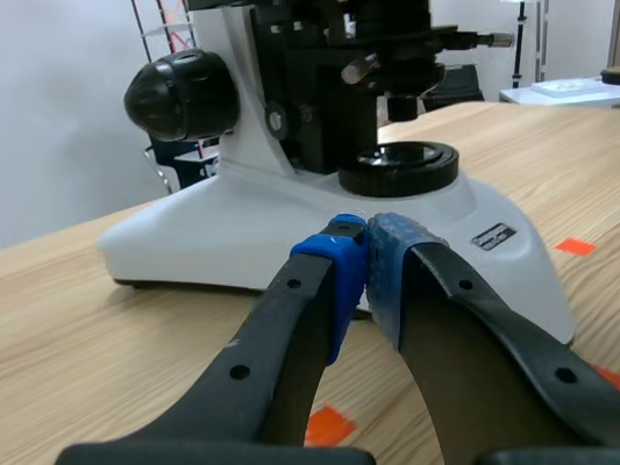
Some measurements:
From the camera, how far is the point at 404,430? 186mm
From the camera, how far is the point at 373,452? 178mm
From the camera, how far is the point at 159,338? 271mm
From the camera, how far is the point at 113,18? 1213mm
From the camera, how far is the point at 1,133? 1077mm
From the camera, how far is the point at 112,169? 1291mm
